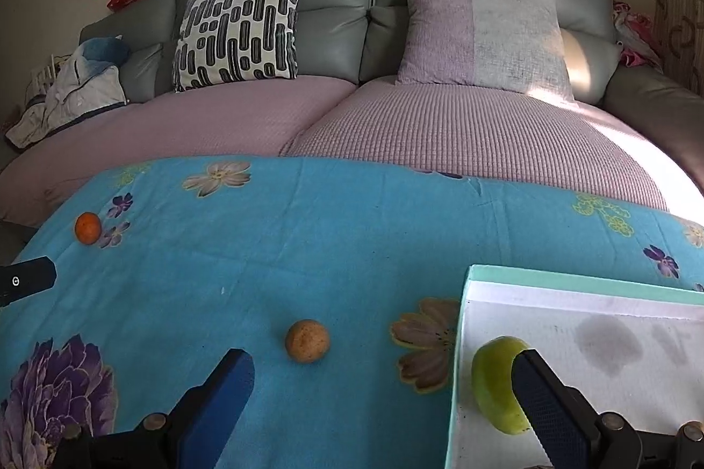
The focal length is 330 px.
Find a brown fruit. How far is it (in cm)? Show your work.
Location: (307, 341)
Opposite edges: (285, 341), (330, 341)
Size in the image = 330 - 285 = 45 px
True size ~ 2.6 cm
Depth = focal length * true size / size in the image = 330 * 2.6 / 45 = 19.1 cm
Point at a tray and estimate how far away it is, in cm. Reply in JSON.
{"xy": [597, 287], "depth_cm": 19.3}
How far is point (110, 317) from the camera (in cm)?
19.8
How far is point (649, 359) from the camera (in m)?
0.170
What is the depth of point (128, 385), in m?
0.160
